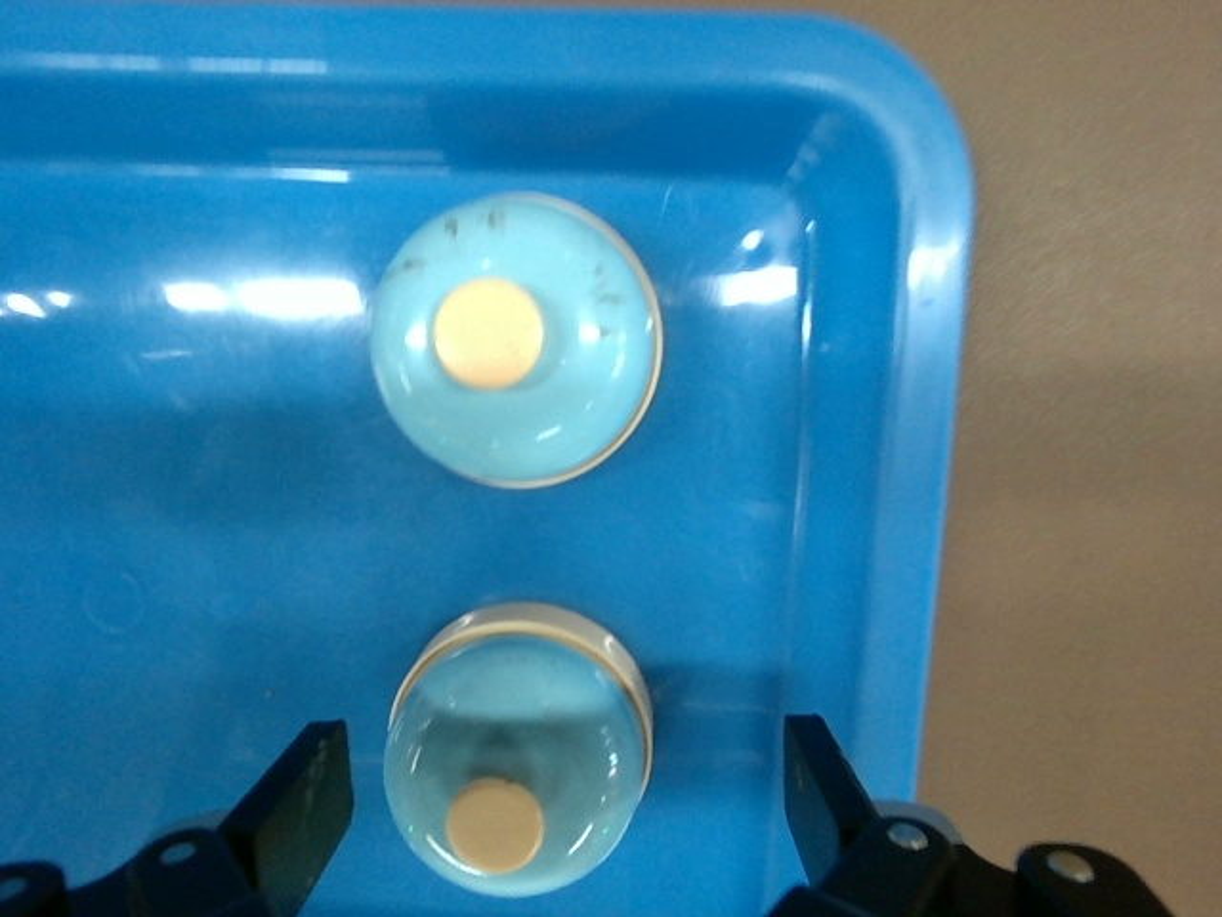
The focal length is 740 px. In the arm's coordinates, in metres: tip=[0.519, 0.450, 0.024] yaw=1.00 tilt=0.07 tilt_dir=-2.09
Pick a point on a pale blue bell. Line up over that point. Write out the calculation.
Pale blue bell: at (518, 746)
Spot straight below the gripper: (567, 730)
Error right in the picture ≈ -0.008 m
Error up in the picture ≈ 0.003 m
Picture right, in the arm's axes = (cos(yaw), sin(yaw)) = (cos(1.00), sin(1.00)) = (0.540, 0.841)
Picture up, in the arm's axes = (-sin(yaw), cos(yaw)) = (-0.841, 0.540)
Move = error right * picture right + error up * picture up = -0.008 * (0.540, 0.841) + 0.003 * (-0.841, 0.540) = (-0.007, -0.005) m
Goal = tip + move = (0.519, 0.450) + (-0.007, -0.005) = (0.512, 0.445) m
Length of the move = sqrt((-0.007)^2 + (-0.005)^2) = 0.009 m
Lined up before moving (within 0.02 m)? 0.009 < 0.02, so yes
